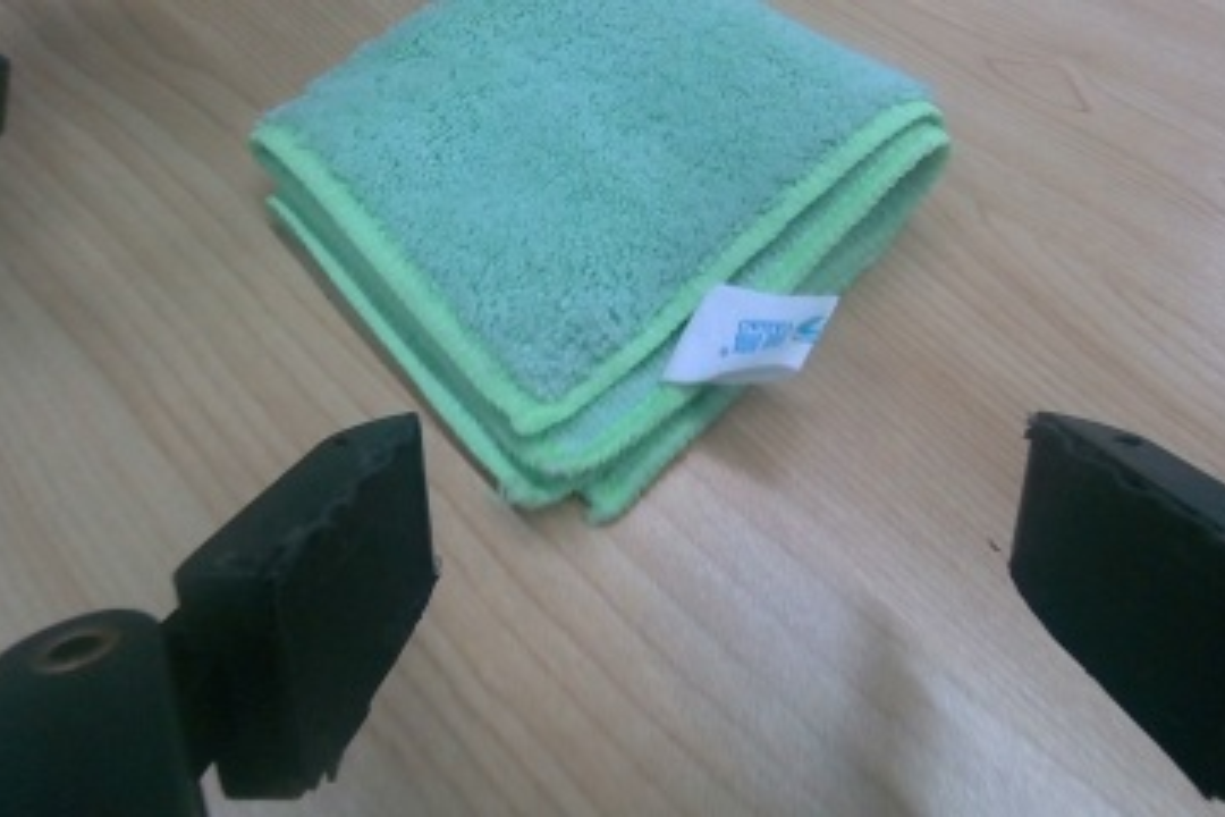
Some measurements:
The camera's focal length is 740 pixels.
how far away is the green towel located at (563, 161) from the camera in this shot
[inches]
around 6.4 inches
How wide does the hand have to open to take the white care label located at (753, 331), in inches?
around 0.7 inches
